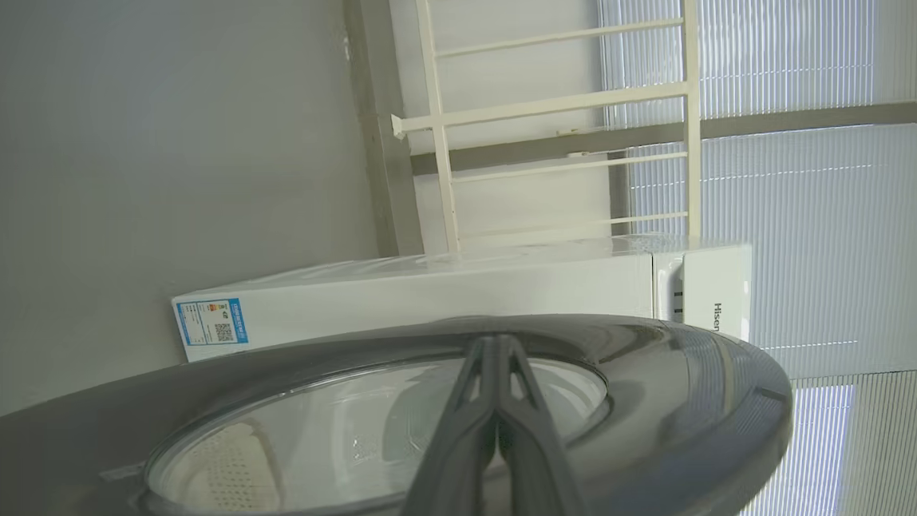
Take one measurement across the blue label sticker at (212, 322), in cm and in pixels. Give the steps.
Real size ~ 6.4 cm
Edges: (210, 300), (214, 344)
Size in pixels = sqrt((214 - 210)**2 + (344 - 300)**2) = 44 px
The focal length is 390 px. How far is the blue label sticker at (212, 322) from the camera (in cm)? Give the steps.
Distance from the camera = focal length * real size / size in pixels = 390 * 6.4 / 44 = 56.7 cm
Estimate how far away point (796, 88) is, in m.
1.05
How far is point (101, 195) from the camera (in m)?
0.45
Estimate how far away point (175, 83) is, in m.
0.55
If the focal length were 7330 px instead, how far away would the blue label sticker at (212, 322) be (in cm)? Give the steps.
Distance from the camera = focal length * real size / size in pixels = 7330 * 6.4 / 44 = 1066.2 cm
